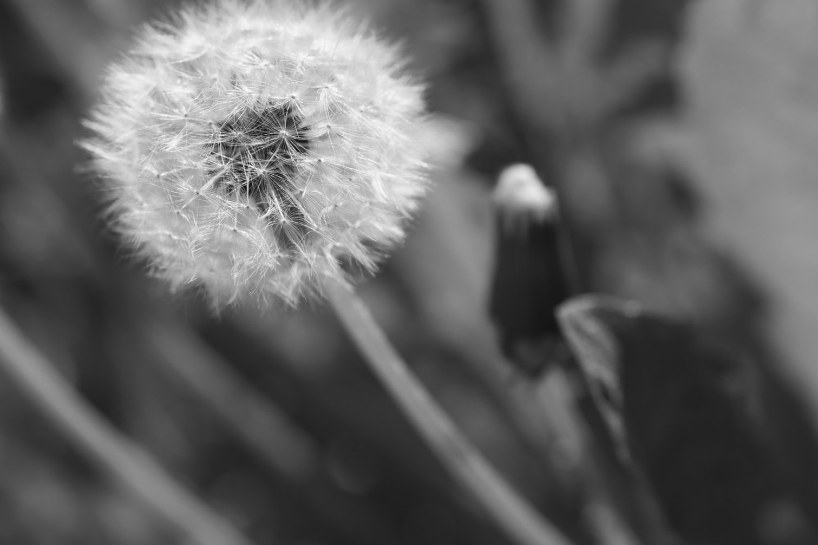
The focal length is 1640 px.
Find the distance between the dandelion seed at <261, 147> and the spot at pixel <253, 32>. Answer in inches.
About 0.7 in
If you stretched a string from the spot at pixel <168, 187> straight to the spot at pixel <295, 71>, how long would it be in inches?
About 0.8 in
What depth would a depth sensor at the camera report for the dandelion seed at <261, 147> in inches?
About 7.9 in
How much distance separates the camera from the spot at pixel <295, 71> in inches?
About 8.0 in
Is the spot at pixel <253, 32> more than 5 in from where the picture was taken? Return a boolean.
True
